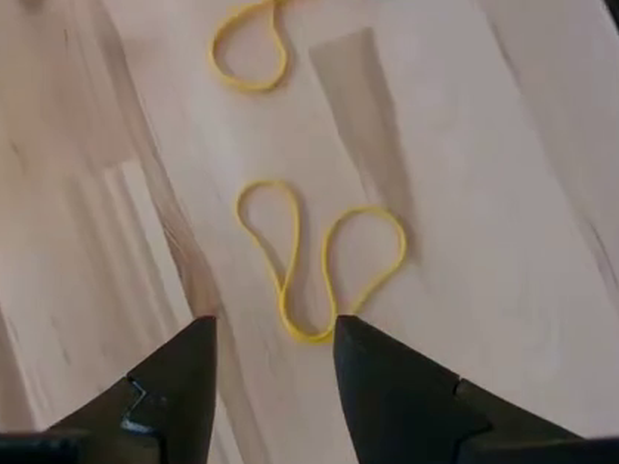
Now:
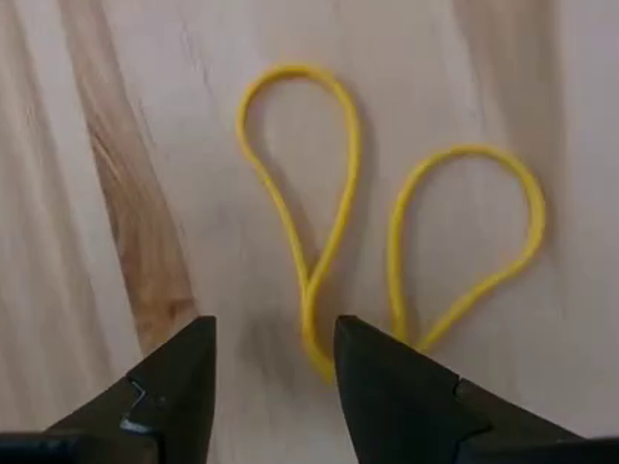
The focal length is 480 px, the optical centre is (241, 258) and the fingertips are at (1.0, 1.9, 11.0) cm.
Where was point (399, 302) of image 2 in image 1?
[331, 294]
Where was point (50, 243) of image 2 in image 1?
[149, 287]
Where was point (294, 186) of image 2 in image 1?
[268, 241]
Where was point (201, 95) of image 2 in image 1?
[216, 201]
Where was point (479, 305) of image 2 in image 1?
[375, 293]
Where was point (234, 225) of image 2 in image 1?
[240, 265]
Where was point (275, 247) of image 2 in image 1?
[262, 273]
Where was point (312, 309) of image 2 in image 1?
[284, 303]
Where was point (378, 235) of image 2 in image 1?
[316, 260]
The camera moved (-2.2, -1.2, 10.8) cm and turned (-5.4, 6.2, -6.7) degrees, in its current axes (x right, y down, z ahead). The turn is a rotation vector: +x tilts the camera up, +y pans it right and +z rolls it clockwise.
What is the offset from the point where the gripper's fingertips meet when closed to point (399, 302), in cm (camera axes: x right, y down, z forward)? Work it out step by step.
In image 1: (331, 294)
Lens distortion: small
Without the rotation = (331, 294) rotated by (5.4, -6.2, 6.7) degrees = (276, 256)
Disparity in x = 276 - 399 = -123 px
Pixels from centre = 276 - 241 = 35 px
Depth = (focal length * move right - pixels from centre * move ahead) / disparity = (480 * (-2.2) - 35 * 10.8) / (-123) = (-1056 - 378) / (-123) = -1434 / (-123) = 11.7 cm
Right of the camera = (x - centre x) * depth / focal length = (399 - 241) * 11.7 / 480 = 3.9 cm
Down from the camera = (y - centre y) * depth / focal length = (302 - 258) * 11.7 / 480 = 1.1 cm
Offset = (right, down, depth) - fingertips = (3.9, 1.1, 11.7) - (1.0, 1.9, 11.0) = (2.9, -0.8, 0.7) cm
Between the fingers? maybe
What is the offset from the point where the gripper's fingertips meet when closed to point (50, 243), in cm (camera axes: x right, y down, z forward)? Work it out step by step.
In image 1: (149, 287)
Lens distortion: small
Without the rotation = (149, 287) rotated by (5.4, -6.2, 6.7) degrees = (94, 228)
Disparity in x = 94 - 50 = 44 px
Pixels from centre = 94 - 241 = -147 px
Depth = (focal length * move right - pixels from centre * move ahead) / disparity = (480 * (-2.2) - (-147) * 10.8) / 44 = (-1056 - (-1587.6)) / 44 = 531.6 / 44 = 12.1 cm
Right of the camera = (x - centre x) * depth / focal length = (50 - 241) * 12.1 / 480 = -4.8 cm
Down from the camera = (y - centre y) * depth / focal length = (243 - 258) * 12.1 / 480 = -0.4 cm
Offset = (right, down, depth) - fingertips = (-4.8, -0.4, 12.1) - (1.0, 1.9, 11.0) = (-5.8, -2.3, 1.1) cm
Between the fingers? no
